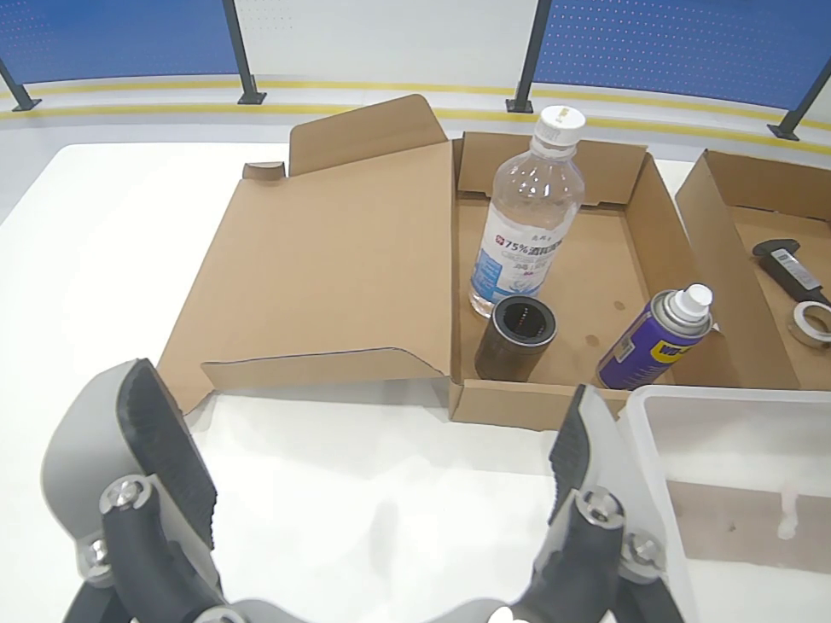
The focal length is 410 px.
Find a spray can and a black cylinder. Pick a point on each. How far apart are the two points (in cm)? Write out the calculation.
Spray can: at (672, 320), depth: about 28.0 cm
Black cylinder: at (521, 329), depth: about 33.4 cm
Offset across the image: about 8.8 cm
Depth offset = 33.4 - 28.0 = 5.4 cm
Straight-line distance = sqrt(offset across the image^2 + depth offset^2) = sqrt(8.8^2 + 5.4^2) = 10.3 cm
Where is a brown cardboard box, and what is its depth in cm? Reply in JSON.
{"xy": [768, 195], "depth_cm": 45.8}
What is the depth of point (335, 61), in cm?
211.4
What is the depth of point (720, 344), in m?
0.314
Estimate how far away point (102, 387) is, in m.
0.100
